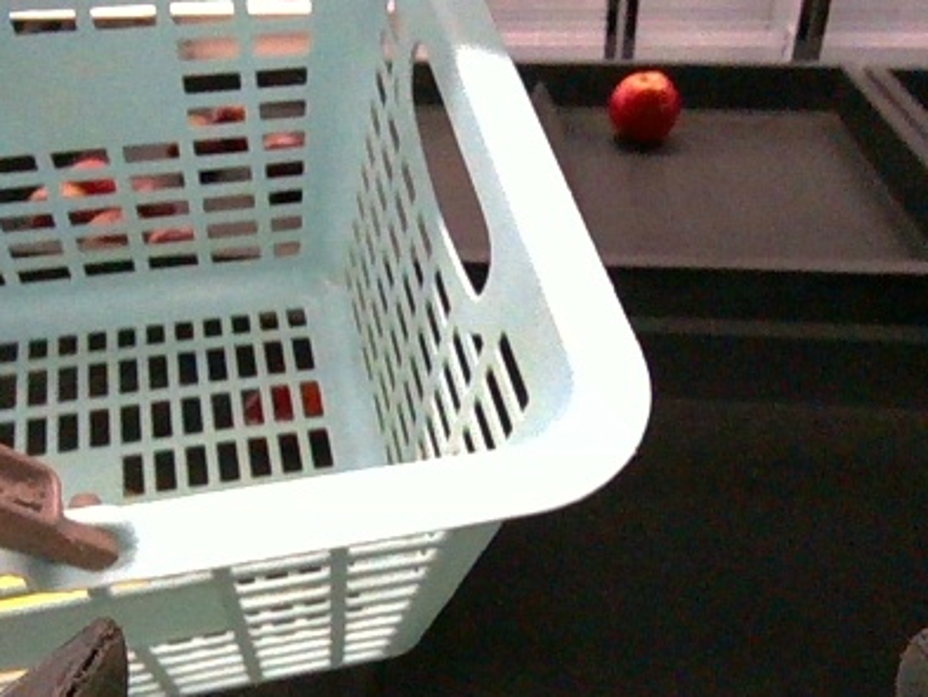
Work out how far left or right the basket seen at (532, 379) is from the claw.
Right: 0.6 inches
How far does the arm still need to advance before the fingertips are even with the basket seen at (532, 379)?
a. 3.5 inches
b. 8.8 inches
c. 5.5 inches
d. 14.1 inches
c
